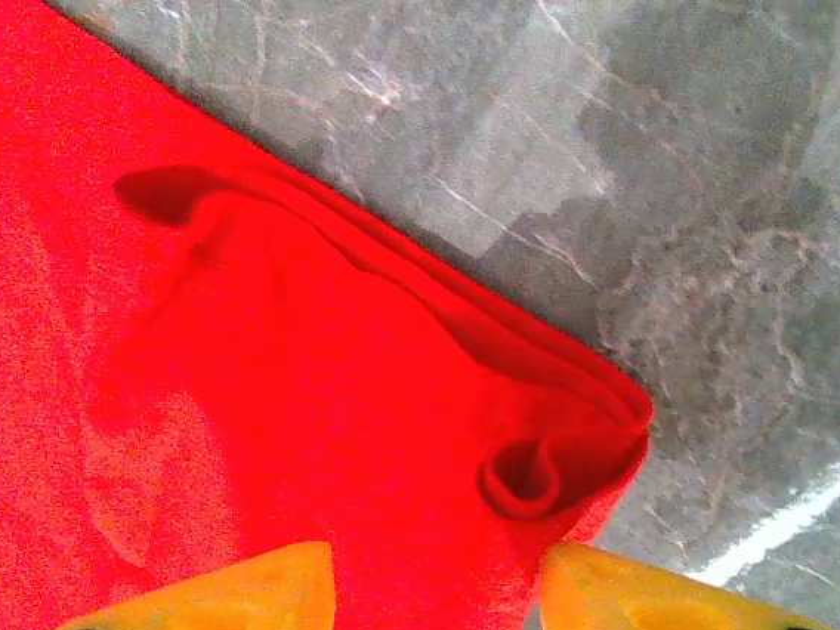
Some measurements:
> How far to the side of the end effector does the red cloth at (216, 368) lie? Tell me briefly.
Something like 4.8 centimeters left.
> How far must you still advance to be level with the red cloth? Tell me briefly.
4.3 centimeters from the fingertips.
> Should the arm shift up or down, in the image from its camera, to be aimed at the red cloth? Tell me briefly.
Up, toward the red cloth.
